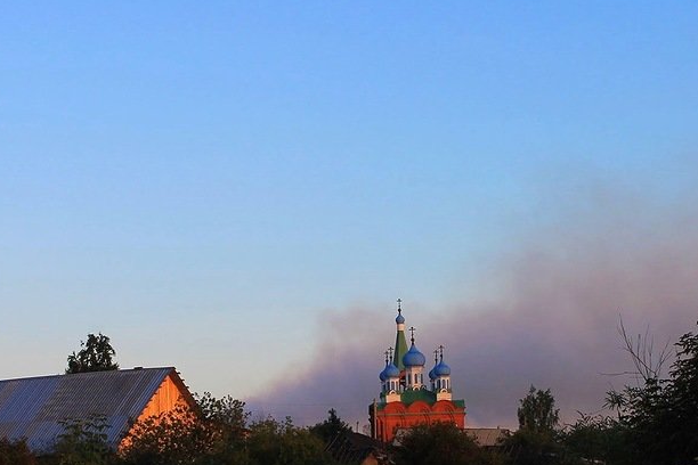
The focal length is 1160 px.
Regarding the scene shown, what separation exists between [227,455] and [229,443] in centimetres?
70

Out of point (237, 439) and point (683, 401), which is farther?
point (237, 439)

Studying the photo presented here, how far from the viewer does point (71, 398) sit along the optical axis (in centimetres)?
4858

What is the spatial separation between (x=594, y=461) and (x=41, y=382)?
4023 centimetres

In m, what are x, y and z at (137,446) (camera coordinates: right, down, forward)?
(-6.29, 6.36, 34.20)

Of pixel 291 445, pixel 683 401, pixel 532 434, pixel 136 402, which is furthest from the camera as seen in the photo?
pixel 532 434

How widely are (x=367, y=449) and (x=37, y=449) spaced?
15.0 meters

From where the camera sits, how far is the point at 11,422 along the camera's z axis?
1925 inches

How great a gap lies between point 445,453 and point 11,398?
2874cm

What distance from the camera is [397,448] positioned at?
96.5 feet

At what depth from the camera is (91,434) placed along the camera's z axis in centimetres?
1535

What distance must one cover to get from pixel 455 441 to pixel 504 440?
10.5 meters

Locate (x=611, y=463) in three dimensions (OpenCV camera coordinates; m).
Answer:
(3.17, 2.79, 13.82)

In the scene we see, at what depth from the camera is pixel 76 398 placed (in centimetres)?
4845

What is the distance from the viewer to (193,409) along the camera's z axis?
3856cm

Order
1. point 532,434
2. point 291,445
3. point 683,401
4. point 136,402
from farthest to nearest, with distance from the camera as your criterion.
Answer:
point 532,434, point 136,402, point 291,445, point 683,401

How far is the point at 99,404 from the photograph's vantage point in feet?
155

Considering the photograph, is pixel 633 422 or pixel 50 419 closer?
pixel 633 422

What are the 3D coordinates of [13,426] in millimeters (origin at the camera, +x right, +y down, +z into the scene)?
(-14146, 8195, 48506)

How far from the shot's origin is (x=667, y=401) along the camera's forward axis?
1269 centimetres

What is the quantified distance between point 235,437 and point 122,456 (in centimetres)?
387

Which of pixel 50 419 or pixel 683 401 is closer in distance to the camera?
pixel 683 401

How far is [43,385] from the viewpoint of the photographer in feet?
167
